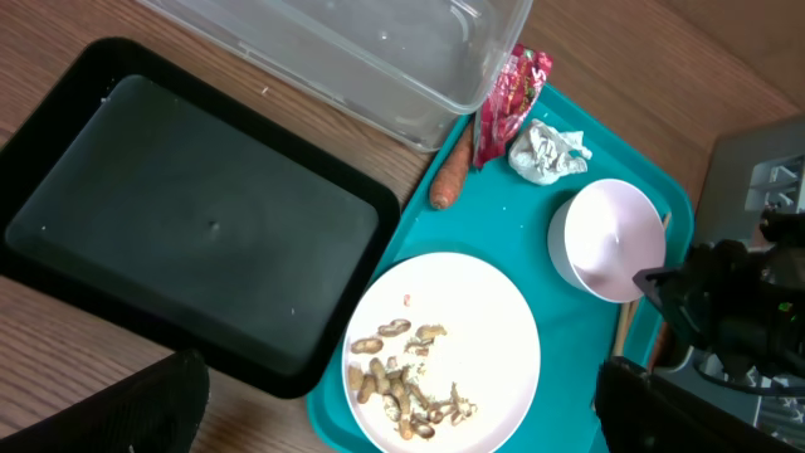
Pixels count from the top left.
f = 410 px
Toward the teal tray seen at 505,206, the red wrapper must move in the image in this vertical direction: down.
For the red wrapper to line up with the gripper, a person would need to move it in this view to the left.
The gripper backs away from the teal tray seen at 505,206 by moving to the left.
